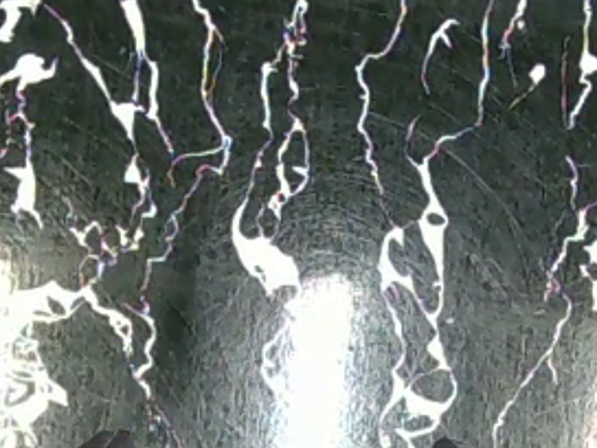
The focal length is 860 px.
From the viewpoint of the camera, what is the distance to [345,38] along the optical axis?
1.030 feet

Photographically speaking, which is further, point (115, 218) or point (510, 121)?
point (510, 121)

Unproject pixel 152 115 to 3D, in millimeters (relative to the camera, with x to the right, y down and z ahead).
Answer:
(-50, -36, 302)

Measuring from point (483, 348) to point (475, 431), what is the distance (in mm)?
32

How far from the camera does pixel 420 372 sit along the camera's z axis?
0.316 meters

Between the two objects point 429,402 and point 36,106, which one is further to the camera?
point 429,402

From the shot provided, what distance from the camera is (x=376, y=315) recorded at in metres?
0.313

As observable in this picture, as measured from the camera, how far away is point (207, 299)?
0.303 m

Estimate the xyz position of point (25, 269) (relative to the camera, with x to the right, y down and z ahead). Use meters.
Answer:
(-0.094, 0.016, 0.293)

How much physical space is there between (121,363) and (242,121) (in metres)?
0.095

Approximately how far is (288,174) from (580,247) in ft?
0.378

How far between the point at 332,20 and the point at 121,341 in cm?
13.5

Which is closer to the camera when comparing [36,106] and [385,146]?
[36,106]

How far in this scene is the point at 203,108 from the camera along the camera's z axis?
0.305 meters

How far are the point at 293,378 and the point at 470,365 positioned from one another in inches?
2.67

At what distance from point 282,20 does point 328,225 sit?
0.072 metres

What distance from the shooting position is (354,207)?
31.3 centimetres

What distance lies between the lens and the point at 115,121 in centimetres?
30.0

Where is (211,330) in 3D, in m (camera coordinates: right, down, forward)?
(-0.031, 0.038, 0.303)

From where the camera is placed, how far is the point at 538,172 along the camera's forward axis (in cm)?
32.5

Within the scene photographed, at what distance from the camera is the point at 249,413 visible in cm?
30.4
